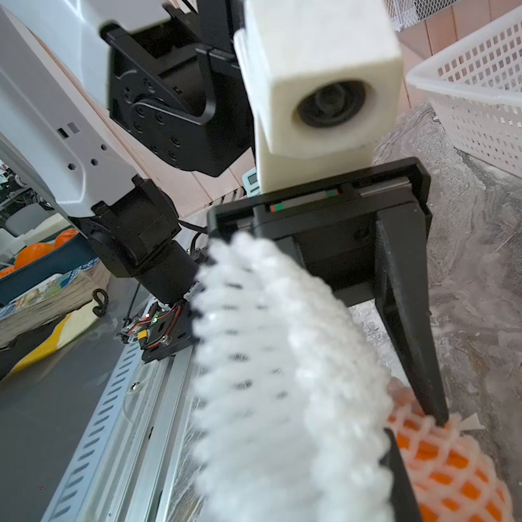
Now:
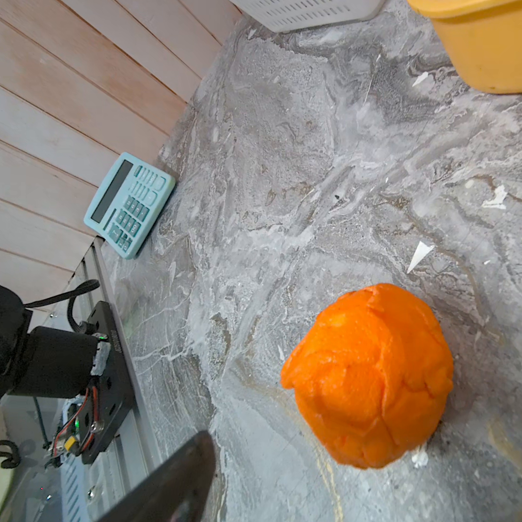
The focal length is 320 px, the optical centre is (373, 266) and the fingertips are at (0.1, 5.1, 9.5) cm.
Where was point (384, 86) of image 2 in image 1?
[519, 250]
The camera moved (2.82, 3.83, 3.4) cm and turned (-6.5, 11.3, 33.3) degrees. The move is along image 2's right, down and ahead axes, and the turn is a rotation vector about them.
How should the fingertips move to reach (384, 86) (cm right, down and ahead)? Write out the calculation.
In image 1: (519, 250)
Lens distortion: small, but non-square pixels can throw off triangulation
Depth ≈ 25.5 cm
Right of the camera ≈ 0.9 cm
Down from the camera ≈ -13.4 cm
From the fingertips = (right, down, depth) - fingertips = (0.9, -13.4, 25.5) - (0.1, 5.1, 9.5) = (0.8, -18.5, 16.0) cm
Between the fingers? no
